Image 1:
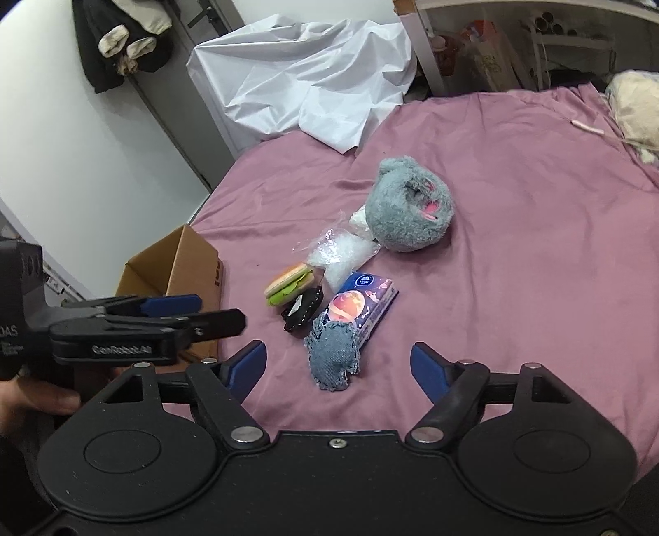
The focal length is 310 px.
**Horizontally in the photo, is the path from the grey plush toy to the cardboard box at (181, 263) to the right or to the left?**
left

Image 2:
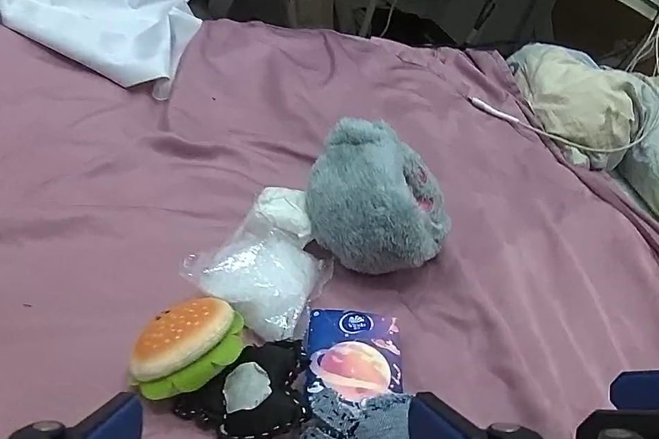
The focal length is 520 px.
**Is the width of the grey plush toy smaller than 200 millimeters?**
Yes

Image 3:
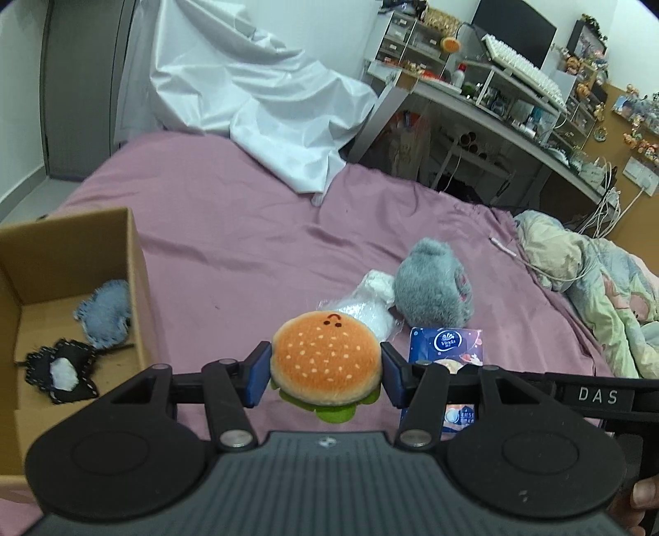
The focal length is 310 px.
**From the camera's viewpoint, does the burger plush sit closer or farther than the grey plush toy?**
closer

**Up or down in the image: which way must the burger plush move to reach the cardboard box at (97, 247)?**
up

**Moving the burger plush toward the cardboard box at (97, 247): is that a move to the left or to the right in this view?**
left

